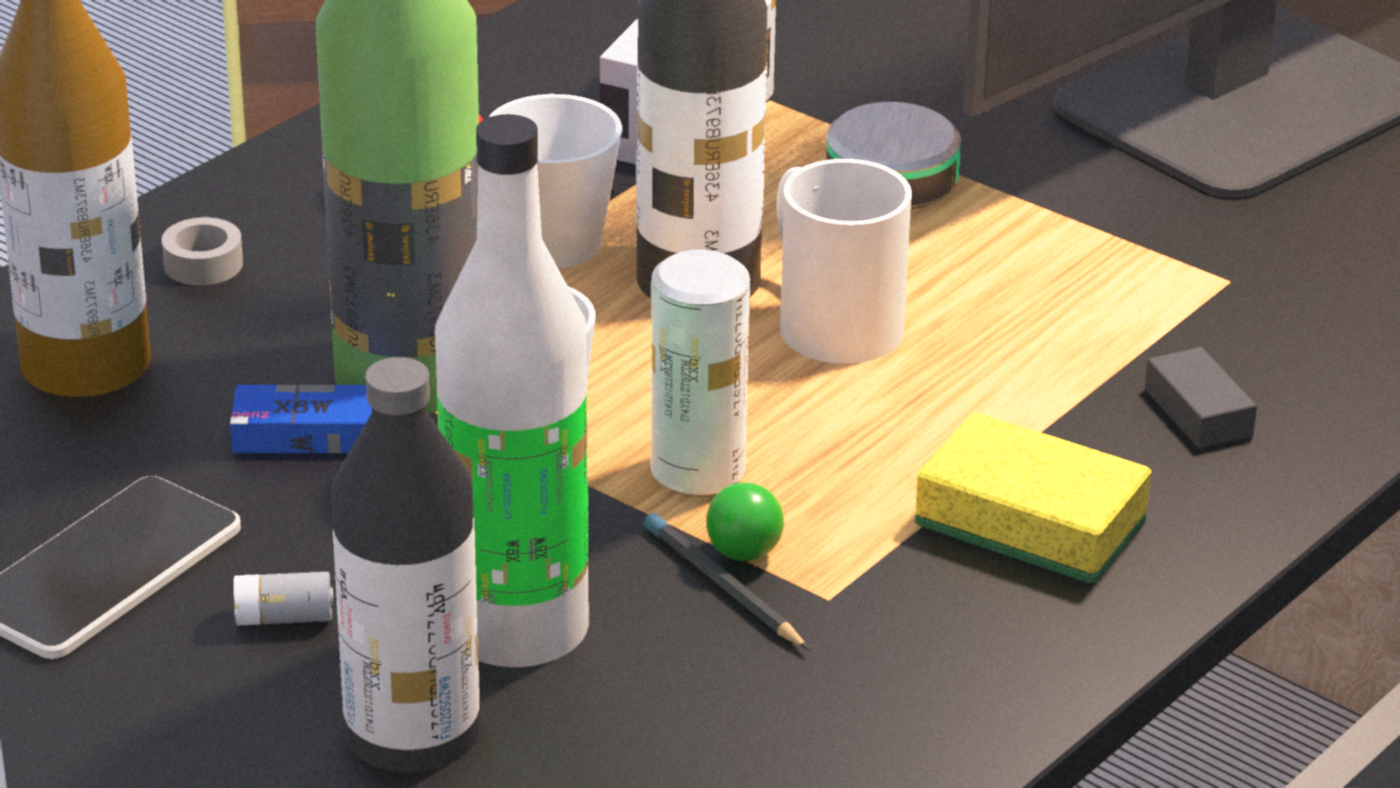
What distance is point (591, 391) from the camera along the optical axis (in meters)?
2.069

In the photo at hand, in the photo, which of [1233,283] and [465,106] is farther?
[1233,283]

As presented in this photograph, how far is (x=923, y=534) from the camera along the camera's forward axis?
6.421 feet

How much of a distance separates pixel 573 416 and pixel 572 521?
0.064 m

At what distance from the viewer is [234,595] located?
186.6cm

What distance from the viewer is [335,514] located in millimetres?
1720

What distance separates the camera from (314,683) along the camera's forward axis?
72.53 inches

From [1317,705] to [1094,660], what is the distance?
144.8 centimetres

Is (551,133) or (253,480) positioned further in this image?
(551,133)

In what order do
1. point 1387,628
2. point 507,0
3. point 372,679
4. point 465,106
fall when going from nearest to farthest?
point 372,679 → point 465,106 → point 1387,628 → point 507,0

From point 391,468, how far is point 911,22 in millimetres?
862

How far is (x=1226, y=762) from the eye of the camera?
10.474 feet

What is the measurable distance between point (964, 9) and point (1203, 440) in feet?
1.775

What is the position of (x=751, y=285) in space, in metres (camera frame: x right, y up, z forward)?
(0.031, 0.066, 2.152)

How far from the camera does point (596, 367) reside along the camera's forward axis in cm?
209.0

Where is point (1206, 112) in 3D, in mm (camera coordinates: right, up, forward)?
(332, 185, 2332)

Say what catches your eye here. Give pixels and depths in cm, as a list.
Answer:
- phone (108, 564): 191.1 cm
- box (298, 418): 200.5 cm

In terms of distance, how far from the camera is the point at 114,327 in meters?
2.042
